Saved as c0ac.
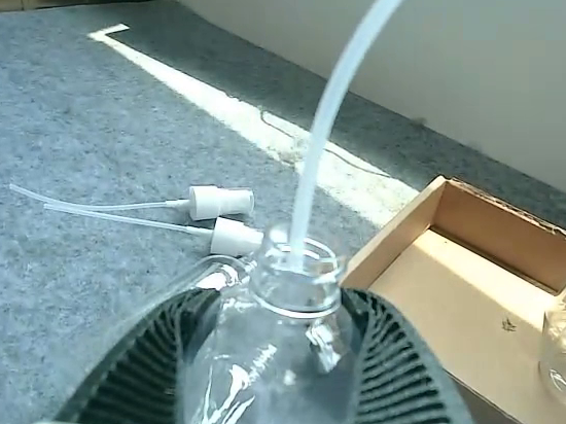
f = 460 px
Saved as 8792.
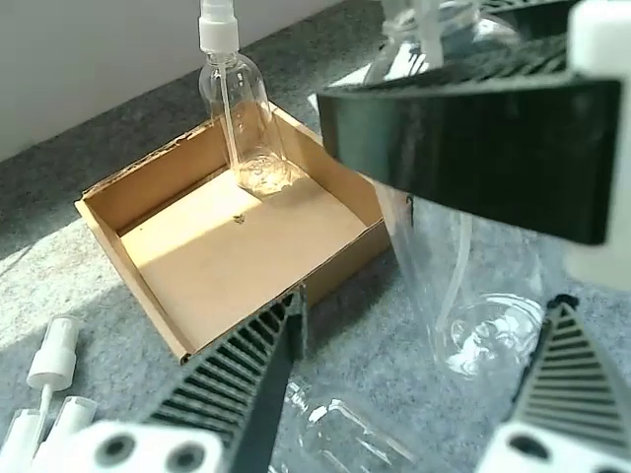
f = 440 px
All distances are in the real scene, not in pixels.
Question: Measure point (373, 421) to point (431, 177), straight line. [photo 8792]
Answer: 19.1cm

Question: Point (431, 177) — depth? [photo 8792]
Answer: 7.2cm

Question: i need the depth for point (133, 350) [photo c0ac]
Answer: 8.8cm

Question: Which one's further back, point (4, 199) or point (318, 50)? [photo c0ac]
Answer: point (318, 50)

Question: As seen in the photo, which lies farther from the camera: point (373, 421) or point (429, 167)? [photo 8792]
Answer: point (373, 421)

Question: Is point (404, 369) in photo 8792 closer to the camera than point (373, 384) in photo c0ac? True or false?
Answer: false

